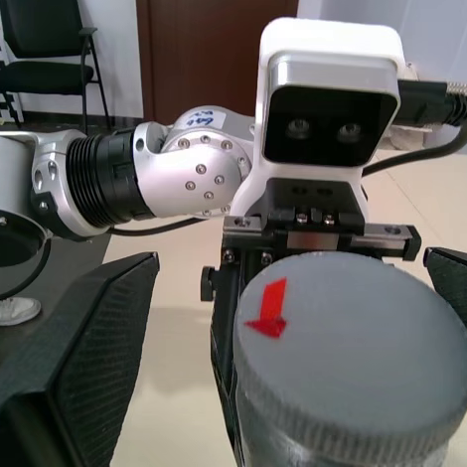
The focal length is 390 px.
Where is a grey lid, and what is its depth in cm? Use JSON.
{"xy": [367, 377], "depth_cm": 7.0}
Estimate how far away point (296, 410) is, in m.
0.063
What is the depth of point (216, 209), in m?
0.234
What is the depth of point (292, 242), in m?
0.135
